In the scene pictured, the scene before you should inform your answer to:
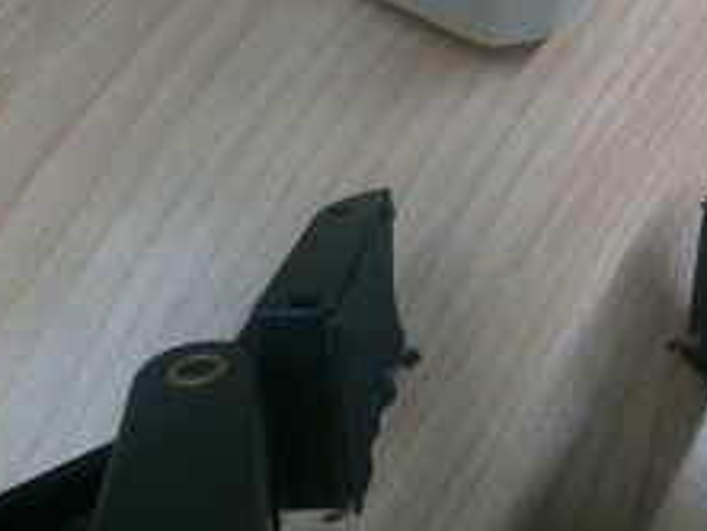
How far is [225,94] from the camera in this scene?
125 millimetres

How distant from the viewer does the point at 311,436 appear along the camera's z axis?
0.07m

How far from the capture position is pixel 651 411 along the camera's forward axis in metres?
0.10

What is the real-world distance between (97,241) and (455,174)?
59 mm

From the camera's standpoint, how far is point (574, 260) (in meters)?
0.11

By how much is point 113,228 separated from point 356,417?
6.4cm

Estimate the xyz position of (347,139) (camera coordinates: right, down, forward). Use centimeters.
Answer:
(-0.1, -2.1, 11.9)

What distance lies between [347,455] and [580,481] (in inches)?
1.69

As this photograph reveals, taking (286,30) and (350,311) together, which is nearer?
(350,311)

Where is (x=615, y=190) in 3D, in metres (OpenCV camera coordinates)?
(0.043, -0.012, 0.109)

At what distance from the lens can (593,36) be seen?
11.7 cm

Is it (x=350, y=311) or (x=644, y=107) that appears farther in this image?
(x=644, y=107)

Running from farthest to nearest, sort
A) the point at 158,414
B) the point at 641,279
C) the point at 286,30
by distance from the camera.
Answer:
the point at 286,30, the point at 641,279, the point at 158,414

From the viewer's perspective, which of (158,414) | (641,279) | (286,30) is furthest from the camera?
(286,30)

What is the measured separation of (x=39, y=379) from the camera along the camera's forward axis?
0.12 meters

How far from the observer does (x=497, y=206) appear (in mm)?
111

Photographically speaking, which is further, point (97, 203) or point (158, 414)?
point (97, 203)

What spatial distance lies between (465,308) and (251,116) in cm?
5.0

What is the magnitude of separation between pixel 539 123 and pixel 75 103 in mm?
80

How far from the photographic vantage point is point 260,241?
0.12 metres

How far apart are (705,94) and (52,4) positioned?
0.12 m

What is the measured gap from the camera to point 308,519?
10.4 cm

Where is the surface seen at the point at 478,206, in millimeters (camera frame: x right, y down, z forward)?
(20, -10, 112)
